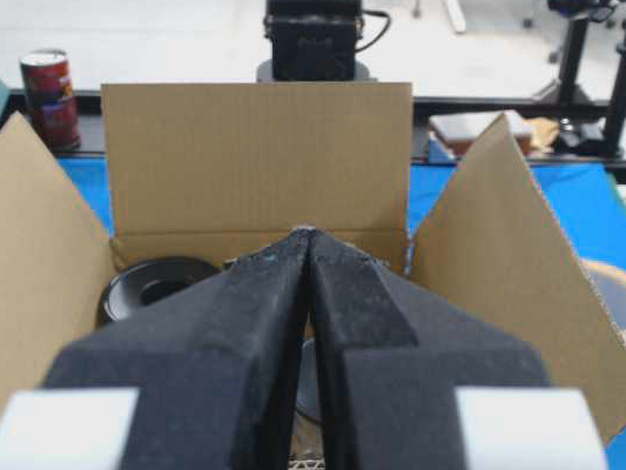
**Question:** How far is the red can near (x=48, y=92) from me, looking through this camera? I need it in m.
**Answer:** about 0.805m

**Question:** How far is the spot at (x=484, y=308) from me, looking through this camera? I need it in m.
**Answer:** about 0.400m

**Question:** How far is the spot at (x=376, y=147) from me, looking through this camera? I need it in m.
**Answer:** about 0.499m

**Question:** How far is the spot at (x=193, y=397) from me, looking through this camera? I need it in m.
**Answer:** about 0.070m

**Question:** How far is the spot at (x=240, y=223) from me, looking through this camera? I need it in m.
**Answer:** about 0.519m

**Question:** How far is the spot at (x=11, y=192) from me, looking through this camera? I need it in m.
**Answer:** about 0.393m

